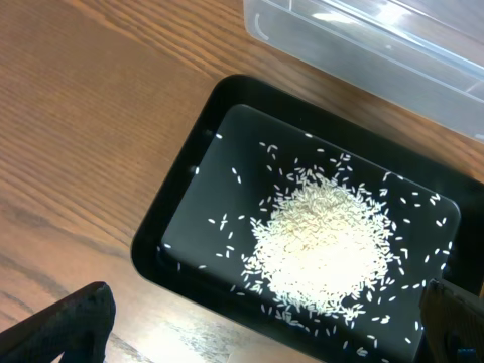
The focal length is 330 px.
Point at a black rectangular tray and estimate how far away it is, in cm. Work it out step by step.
Location: (251, 114)
Endpoints: (172, 165), (422, 281)
Size in pixels = √((422 − 172)² + (281 − 165)²) = 276 px
True size ≈ 24.7 cm
Depth = focal length × true size ÷ size in pixels = 330 × 24.7 ÷ 276 = 29.5 cm
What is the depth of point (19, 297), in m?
0.274
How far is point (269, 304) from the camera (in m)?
0.286
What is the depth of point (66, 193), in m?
0.293
